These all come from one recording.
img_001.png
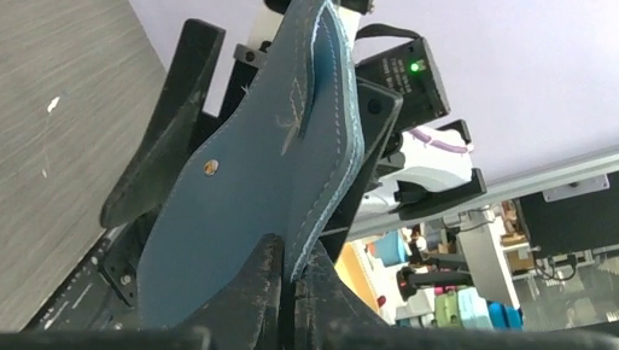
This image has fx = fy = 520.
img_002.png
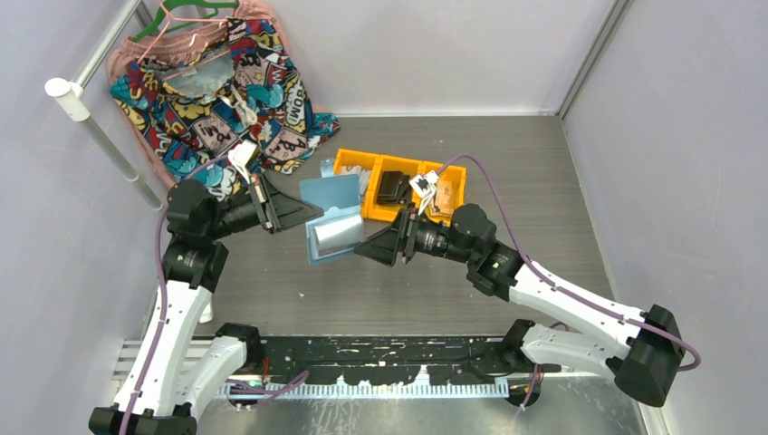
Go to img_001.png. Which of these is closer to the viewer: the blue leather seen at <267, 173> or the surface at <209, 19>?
The blue leather seen at <267, 173>

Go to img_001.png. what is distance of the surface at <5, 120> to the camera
51.4 cm

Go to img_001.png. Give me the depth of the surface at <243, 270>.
10.7 cm

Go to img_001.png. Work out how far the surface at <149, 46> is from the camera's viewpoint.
82.6 cm

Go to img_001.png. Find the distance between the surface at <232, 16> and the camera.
81.2 cm

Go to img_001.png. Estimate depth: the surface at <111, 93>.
69.7 cm

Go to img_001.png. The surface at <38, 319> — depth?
48.5 cm

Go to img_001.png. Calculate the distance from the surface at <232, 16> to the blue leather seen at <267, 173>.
71.6 cm

